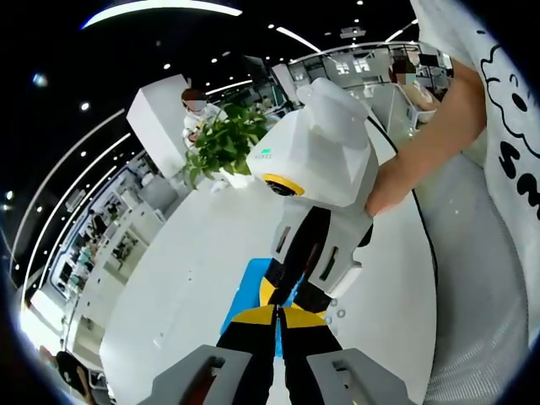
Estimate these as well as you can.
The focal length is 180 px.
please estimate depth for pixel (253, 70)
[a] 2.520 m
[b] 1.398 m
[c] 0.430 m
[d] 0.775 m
b

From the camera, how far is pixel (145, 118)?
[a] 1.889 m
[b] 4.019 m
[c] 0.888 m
a

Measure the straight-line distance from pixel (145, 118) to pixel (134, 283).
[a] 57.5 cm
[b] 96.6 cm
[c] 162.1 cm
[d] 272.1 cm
d

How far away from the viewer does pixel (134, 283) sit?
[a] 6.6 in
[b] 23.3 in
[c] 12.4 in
b

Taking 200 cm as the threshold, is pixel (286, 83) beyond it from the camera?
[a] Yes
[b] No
a

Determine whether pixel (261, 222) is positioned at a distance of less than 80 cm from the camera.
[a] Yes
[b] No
a

